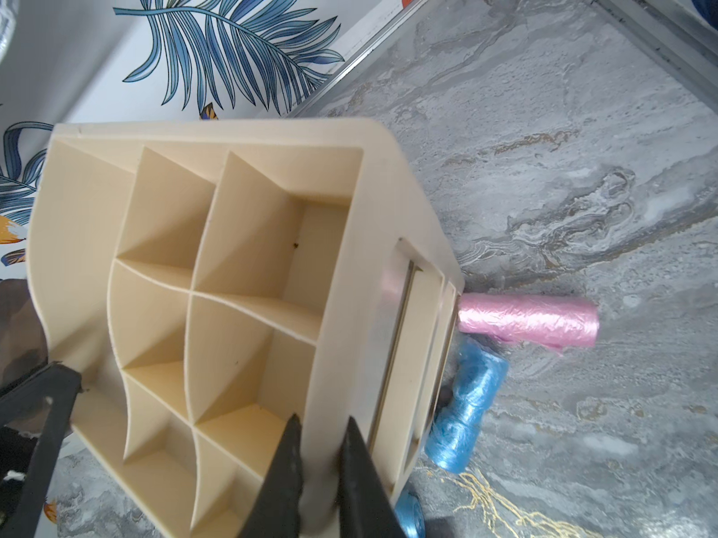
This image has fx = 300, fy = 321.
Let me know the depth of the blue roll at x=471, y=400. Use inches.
11.1

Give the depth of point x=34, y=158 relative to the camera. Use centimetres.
35.2

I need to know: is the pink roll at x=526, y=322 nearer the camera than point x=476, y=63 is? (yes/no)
yes

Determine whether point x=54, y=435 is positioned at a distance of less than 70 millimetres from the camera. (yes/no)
no

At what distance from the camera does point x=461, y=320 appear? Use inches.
12.2

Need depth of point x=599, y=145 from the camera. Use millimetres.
316

